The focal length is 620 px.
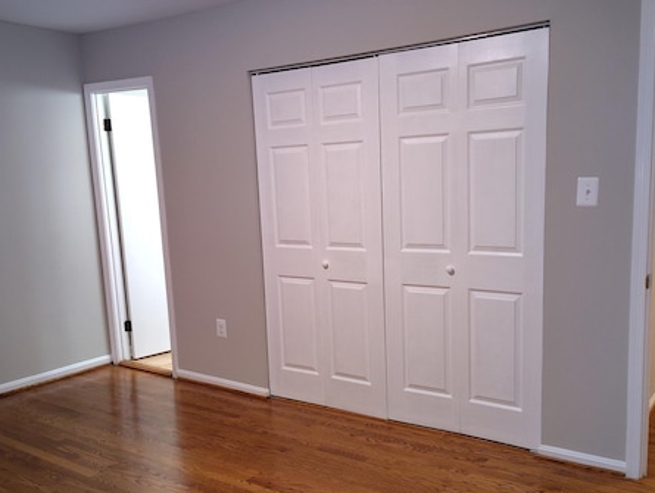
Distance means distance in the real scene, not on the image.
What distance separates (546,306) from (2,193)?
342cm

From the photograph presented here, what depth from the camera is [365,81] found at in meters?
3.28

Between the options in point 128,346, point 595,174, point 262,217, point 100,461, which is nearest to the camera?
point 595,174

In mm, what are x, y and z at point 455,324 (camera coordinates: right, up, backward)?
(653, -398, -3108)

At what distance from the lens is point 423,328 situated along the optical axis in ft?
10.6

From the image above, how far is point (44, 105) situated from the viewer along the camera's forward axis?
435 centimetres

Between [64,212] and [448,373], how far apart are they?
115 inches

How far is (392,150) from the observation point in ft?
10.5

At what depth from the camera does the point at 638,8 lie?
247 centimetres

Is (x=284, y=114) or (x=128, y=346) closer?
(x=284, y=114)

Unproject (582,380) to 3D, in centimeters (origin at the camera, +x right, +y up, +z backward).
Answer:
(116, -61, -274)

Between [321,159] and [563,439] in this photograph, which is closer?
[563,439]

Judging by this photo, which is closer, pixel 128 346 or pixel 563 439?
pixel 563 439

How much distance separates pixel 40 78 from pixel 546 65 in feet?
10.8

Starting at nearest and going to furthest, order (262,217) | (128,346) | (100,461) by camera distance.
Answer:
1. (100,461)
2. (262,217)
3. (128,346)

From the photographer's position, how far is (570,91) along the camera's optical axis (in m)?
2.66

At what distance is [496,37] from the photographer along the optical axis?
9.32ft

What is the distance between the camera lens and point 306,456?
302 cm

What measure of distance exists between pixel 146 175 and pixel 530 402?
10.9 ft

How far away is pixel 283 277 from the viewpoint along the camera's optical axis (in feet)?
12.3

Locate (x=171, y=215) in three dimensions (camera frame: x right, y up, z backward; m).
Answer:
(-1.04, 0.20, -4.21)

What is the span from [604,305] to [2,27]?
3.94 m

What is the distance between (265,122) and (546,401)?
2180 mm
